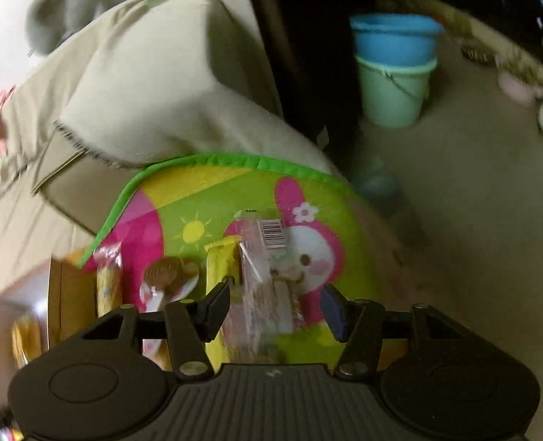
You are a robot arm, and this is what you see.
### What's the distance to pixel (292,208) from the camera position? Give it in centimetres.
21.8 centimetres

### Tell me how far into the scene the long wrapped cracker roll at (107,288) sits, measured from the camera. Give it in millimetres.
224 millimetres

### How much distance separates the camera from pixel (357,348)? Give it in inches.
2.5 inches

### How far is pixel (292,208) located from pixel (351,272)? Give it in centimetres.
7.0 centimetres

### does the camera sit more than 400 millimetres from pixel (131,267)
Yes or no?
no

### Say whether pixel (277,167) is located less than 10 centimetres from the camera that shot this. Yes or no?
no

